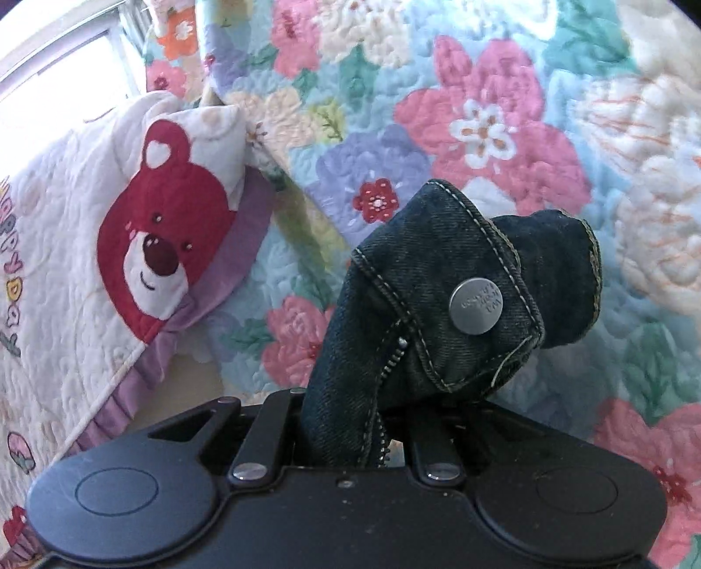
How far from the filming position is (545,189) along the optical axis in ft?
0.545

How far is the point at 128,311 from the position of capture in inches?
11.12

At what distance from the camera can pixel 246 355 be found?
0.357m

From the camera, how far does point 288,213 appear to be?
347 mm

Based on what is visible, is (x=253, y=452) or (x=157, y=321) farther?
(x=157, y=321)

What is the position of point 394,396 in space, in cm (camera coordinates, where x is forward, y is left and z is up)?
(8.3, -1.1, -2.5)

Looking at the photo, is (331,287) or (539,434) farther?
(331,287)

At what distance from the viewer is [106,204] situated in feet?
0.854

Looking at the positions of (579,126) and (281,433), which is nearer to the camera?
(281,433)

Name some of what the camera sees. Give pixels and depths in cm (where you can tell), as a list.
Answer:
- bright window (52, 75)
- metal button (475, 307)
- floral quilt (460, 110): 19.5 cm

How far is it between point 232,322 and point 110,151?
0.808 feet

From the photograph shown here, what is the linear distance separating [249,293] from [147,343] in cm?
12.7

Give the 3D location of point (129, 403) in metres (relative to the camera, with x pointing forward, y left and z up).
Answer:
(0.298, 0.257, -0.116)

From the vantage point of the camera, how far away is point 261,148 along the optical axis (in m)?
0.325

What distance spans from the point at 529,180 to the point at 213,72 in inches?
15.11

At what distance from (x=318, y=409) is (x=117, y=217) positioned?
0.321m

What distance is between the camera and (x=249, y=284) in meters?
0.345

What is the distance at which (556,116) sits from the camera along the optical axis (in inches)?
5.78
